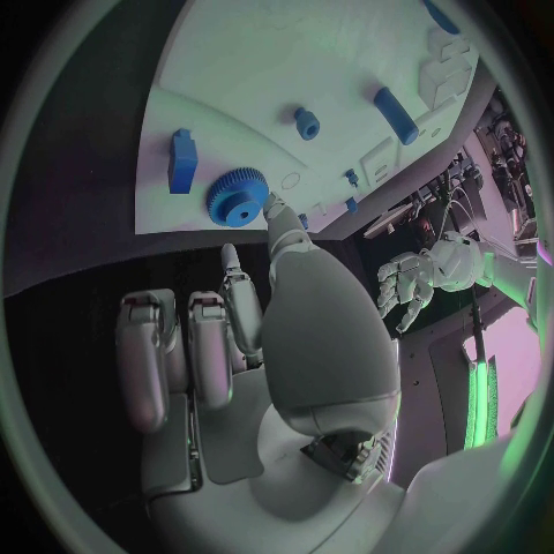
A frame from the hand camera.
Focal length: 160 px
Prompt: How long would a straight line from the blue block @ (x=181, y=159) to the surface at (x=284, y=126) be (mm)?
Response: roughly 67mm

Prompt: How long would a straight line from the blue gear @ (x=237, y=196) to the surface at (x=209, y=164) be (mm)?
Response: roughly 32mm

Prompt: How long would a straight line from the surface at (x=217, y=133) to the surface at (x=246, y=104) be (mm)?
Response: roughly 28mm

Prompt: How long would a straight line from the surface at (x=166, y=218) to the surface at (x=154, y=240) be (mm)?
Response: roughly 37mm

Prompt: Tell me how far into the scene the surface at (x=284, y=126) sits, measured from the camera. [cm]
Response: roughly 8.5cm

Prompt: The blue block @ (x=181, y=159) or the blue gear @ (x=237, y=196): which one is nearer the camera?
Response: the blue block

